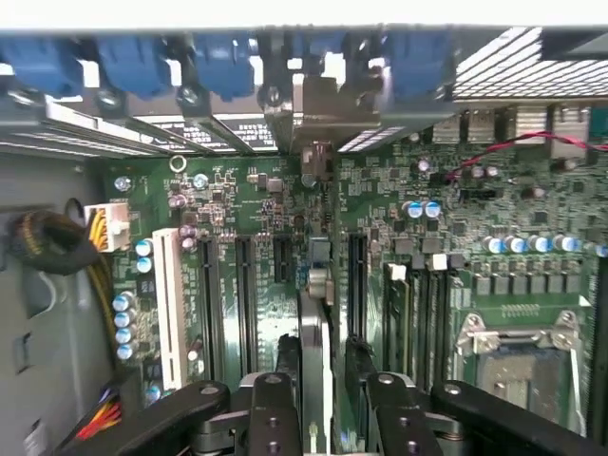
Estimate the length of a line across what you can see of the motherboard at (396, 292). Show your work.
True size ≈ 26.9 cm
Edge pixels: (117, 312), (594, 278)
Size in pixels = √((594 − 117)² + (312 − 278)²) = 478 px
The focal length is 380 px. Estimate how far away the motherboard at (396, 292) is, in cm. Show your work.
Distance from the camera = focal length × true size ÷ size in pixels = 380 × 26.9 ÷ 478 = 21.4 cm
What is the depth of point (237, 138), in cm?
14.2
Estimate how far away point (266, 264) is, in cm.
20.6
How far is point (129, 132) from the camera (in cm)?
12.8
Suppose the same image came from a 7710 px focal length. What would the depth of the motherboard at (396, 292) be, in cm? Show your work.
Distance from the camera = focal length × true size ÷ size in pixels = 7710 × 26.9 ÷ 478 = 433.9 cm
